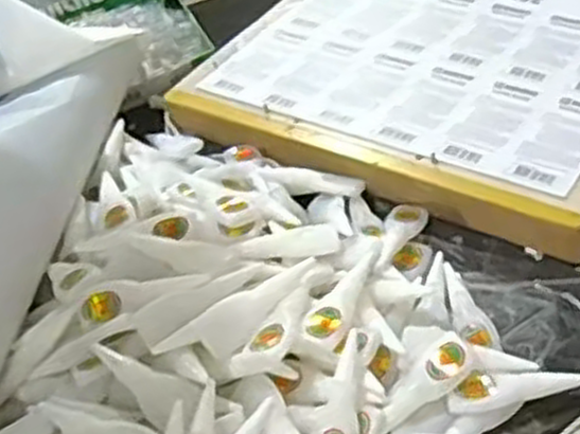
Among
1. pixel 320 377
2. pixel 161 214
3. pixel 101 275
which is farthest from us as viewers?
pixel 161 214

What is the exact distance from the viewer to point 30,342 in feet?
1.965

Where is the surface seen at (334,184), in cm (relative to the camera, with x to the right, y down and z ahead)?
(3.8, -2.7, 67.5)

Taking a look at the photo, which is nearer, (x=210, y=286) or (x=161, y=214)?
(x=210, y=286)

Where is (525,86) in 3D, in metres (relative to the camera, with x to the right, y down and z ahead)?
(0.199, -0.110, 0.682)

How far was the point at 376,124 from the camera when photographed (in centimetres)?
68.7

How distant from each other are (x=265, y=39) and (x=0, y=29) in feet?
0.755

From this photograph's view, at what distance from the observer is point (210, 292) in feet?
1.895

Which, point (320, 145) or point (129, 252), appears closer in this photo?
point (129, 252)

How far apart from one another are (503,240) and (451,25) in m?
0.252

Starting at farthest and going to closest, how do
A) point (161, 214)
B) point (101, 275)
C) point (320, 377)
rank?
point (161, 214) > point (101, 275) > point (320, 377)

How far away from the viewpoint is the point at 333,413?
0.508m

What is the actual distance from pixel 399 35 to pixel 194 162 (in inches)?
8.78

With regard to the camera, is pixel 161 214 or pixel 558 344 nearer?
pixel 558 344

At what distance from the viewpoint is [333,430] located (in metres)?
0.504

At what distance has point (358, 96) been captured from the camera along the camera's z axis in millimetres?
720

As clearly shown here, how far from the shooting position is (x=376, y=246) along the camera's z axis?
59.5cm

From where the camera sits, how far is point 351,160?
67.7 centimetres

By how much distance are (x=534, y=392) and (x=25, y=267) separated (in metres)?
0.358

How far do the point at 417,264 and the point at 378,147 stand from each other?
11.0cm

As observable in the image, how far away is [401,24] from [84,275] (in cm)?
37.5

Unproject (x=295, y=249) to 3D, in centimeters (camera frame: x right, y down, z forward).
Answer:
(0.7, 2.1, 61.1)

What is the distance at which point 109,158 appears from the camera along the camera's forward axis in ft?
2.431
